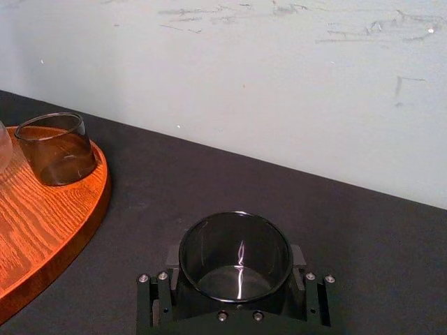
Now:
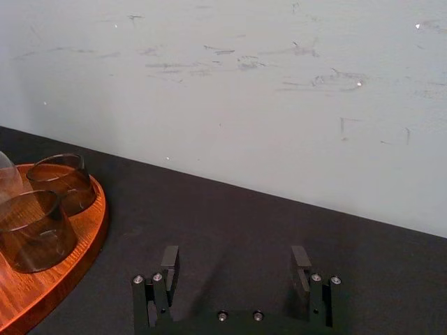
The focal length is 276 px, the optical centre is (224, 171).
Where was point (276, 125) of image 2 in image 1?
[313, 86]
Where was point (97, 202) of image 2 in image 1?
[97, 170]
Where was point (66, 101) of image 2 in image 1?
[65, 58]
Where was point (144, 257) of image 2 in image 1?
[152, 235]
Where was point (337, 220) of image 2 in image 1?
[379, 203]
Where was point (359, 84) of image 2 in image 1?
[431, 30]
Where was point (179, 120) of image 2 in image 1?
[194, 80]
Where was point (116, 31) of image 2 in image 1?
out of view
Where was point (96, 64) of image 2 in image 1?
[100, 12]
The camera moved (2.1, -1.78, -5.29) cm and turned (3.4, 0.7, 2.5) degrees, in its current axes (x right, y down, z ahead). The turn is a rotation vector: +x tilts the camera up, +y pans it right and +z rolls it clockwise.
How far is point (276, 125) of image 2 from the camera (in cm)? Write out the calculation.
In image 1: (313, 86)
Lens distortion: small
Without the rotation = (313, 86) rotated by (-3.4, -0.7, -2.5) degrees = (304, 100)
Disparity in x = 304 - 276 = 28 px
Pixels from centre = 304 - 224 = 80 px
Depth = (focal length × move right - pixels from centre × move ahead) / disparity = (276 × 2.1 - 80 × (-5.29)) / 28 = (579.6 - (-423.2)) / 28 = 1002.8 / 28 = 35.8 cm
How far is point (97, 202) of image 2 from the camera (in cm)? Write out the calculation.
In image 1: (97, 170)
Lens distortion: small
Without the rotation = (97, 170) rotated by (-3.4, -0.7, -2.5) degrees = (93, 192)
Disparity in y = 192 - 202 = -10 px
Pixels from centre = 192 - 171 = 21 px
Depth = (focal length × move down - pixels from centre × move ahead) / disparity = (276 × (-1.78) - 21 × (-5.29)) / (-10) = (-491.28 - (-111.09)) / (-10) = -380.19 / (-10) = 38.0 cm
